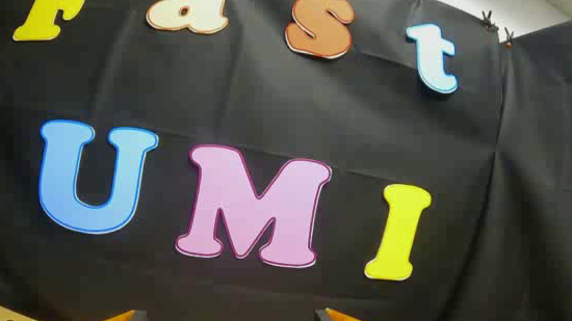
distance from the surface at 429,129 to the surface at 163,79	0.743 metres
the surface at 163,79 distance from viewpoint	0.810 metres
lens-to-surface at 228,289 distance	0.793 metres
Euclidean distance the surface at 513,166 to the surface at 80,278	1.334 metres
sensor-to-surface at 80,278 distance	0.730 metres
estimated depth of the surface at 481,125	0.966 metres
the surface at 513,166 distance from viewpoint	0.923 metres
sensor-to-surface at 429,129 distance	0.926 metres
